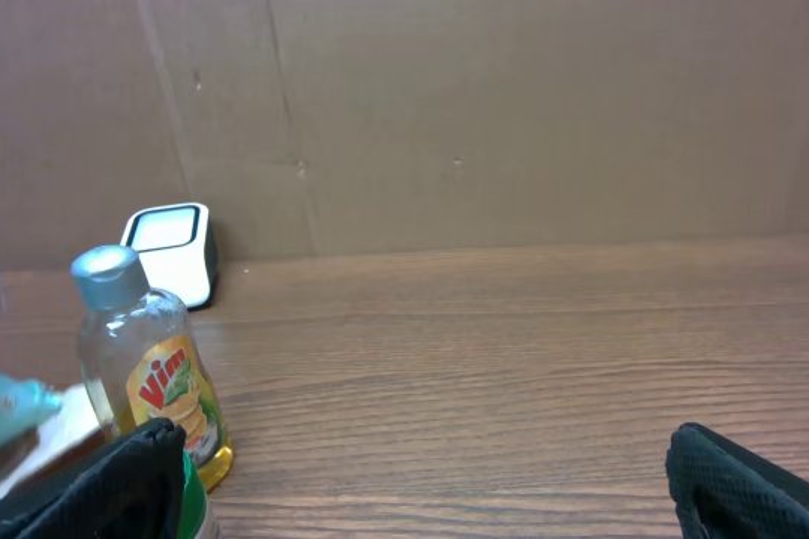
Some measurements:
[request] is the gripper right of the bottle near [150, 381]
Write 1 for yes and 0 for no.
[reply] 1
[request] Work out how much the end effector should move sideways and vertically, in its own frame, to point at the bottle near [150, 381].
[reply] 15.8 cm to the left; 9.6 cm down
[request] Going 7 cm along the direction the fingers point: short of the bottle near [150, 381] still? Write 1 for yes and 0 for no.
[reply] 1
